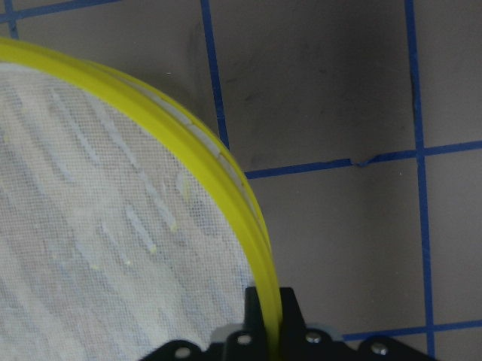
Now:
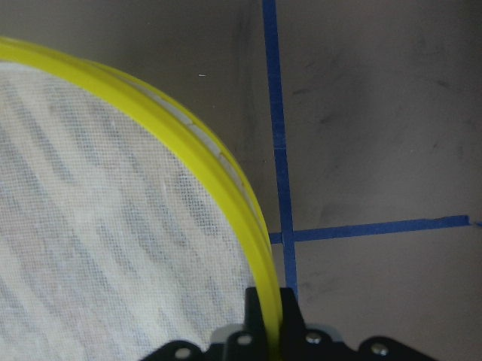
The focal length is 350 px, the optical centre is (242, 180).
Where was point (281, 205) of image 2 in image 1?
hidden
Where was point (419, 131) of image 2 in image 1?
[310, 102]
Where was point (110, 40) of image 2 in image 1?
[111, 54]
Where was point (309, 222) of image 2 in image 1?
[243, 167]
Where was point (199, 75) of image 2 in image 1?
[167, 73]
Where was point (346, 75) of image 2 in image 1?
[259, 69]
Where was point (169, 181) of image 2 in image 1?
moved
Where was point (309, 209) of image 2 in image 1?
[243, 158]
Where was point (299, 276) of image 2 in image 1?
hidden
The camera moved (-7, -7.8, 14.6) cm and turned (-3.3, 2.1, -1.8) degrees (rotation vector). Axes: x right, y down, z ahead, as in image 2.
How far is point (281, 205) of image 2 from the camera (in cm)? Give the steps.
Same point in image 1: hidden, so can't triangulate
Depth ≈ 29.4 cm
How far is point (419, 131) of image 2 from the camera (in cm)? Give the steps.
Same point in image 1: (310, 102)
Lens distortion: small
Corrected for the turn = (310, 102) rotated by (3.3, -2.1, 1.8) degrees = (300, 83)
Disparity in x = 300 - 419 = -119 px
Pixels from centre = 300 - 242 = 58 px
Depth = (focal length · move right - pixels from centre · move ahead) / disparity = (350 · (-7) - 58 · 14.6) / (-119) = (-2450 - 846.8) / (-119) = -3296.8 / (-119) = 27.7 cm
